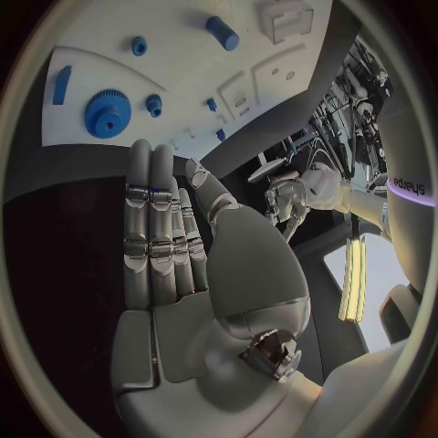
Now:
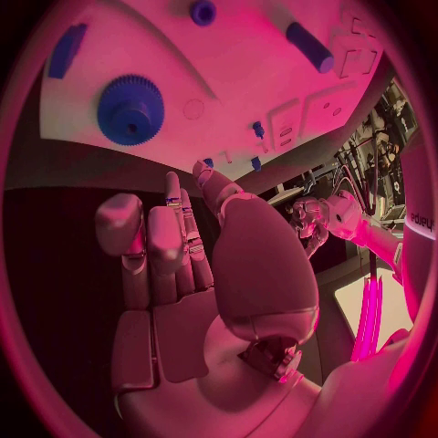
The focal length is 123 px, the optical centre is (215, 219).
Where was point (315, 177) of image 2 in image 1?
[296, 147]
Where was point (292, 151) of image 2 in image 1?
[256, 119]
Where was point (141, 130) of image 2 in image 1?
[116, 125]
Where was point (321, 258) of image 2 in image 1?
[308, 227]
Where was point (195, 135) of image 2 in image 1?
[159, 120]
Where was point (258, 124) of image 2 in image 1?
[211, 100]
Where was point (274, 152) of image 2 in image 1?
[236, 123]
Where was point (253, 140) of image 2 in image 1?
[210, 114]
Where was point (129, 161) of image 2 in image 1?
[110, 150]
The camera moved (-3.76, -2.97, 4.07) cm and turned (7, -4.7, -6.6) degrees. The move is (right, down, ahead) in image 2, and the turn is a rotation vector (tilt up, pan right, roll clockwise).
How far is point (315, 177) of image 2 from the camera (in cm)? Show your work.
Match in image 1: (296, 147)
Lens distortion: too large to triangulate
Estimated depth ≈ 101.4 cm
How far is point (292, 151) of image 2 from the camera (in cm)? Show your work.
Match in image 1: (256, 119)
Lens distortion: too large to triangulate
Estimated depth ≈ 27.4 cm
